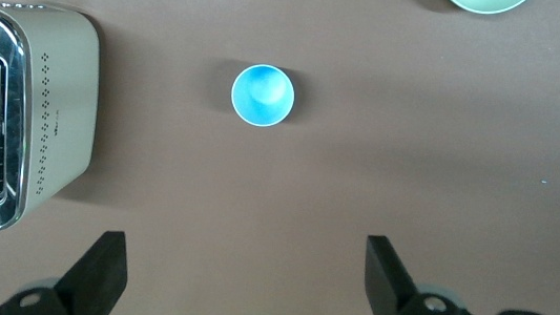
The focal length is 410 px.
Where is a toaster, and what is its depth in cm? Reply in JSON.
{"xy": [15, 64], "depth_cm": 40.8}
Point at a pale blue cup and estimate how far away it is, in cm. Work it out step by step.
Position in the image: (263, 90)
Opposite edges: (262, 64), (262, 126)
Span in pixels = 126 - 64 = 62 px
Real span ~ 8.3 cm
Depth = focal length * real span / span in pixels = 410 * 8.3 / 62 = 54.9 cm
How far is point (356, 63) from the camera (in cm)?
56.9
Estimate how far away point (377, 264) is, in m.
0.13
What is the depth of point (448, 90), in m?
0.57
